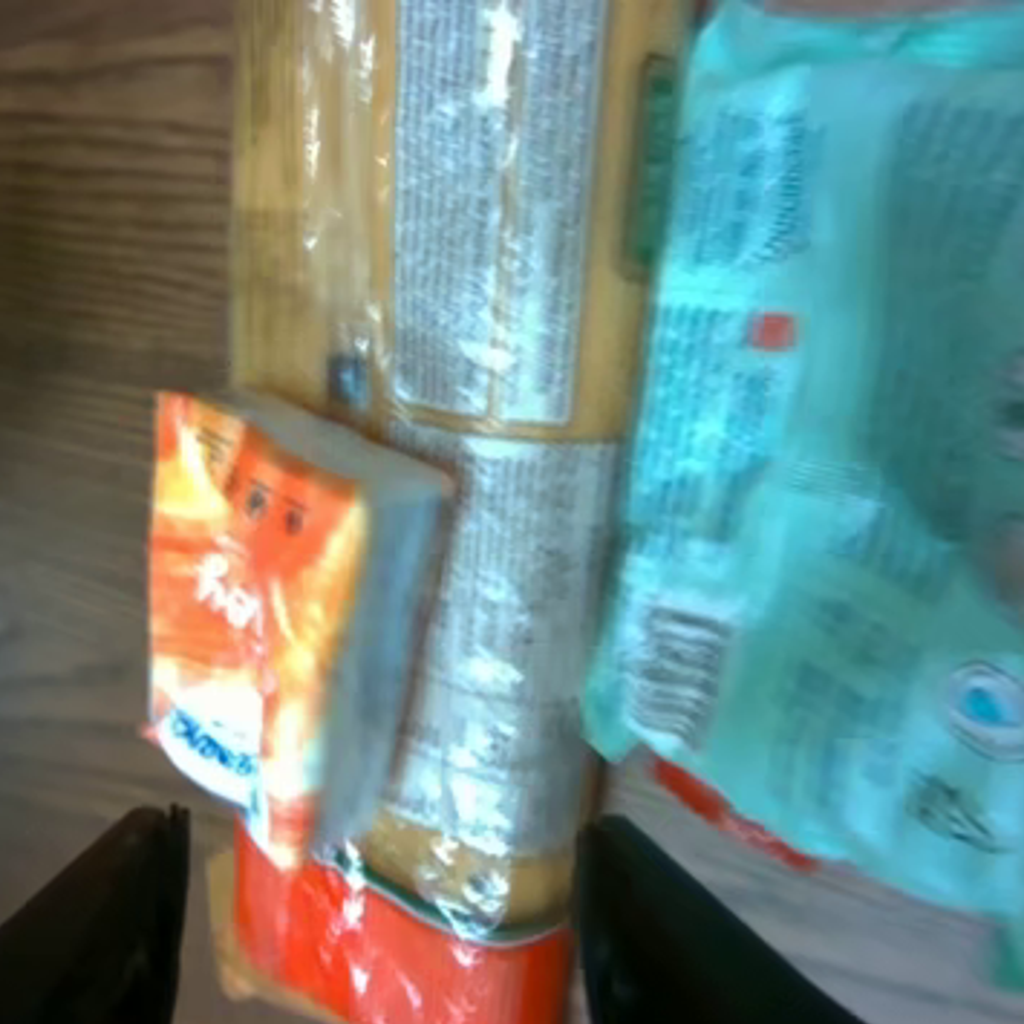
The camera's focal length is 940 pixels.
Q: On the horizontal interval spanning the centers of the teal packet seen at [976, 177] and the pasta package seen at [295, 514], which end, right or left, is the teal packet seen at [976, 177] at?
A: right
Q: If you number the objects in this photo along a horizontal line so that the teal packet seen at [976, 177] gets a larger number than the pasta package, do you start counting from the right or left?
A: left
